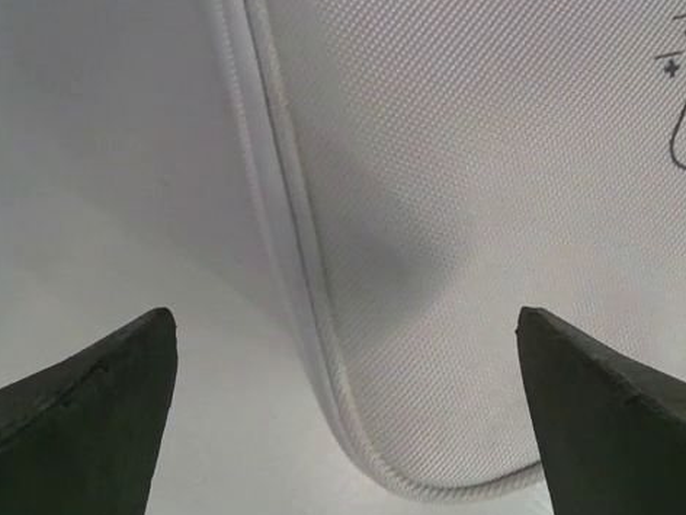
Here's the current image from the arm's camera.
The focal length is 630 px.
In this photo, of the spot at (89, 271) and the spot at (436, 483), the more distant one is the spot at (89, 271).
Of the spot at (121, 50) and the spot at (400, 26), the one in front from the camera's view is the spot at (400, 26).
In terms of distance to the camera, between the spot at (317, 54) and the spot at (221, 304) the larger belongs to the spot at (221, 304).
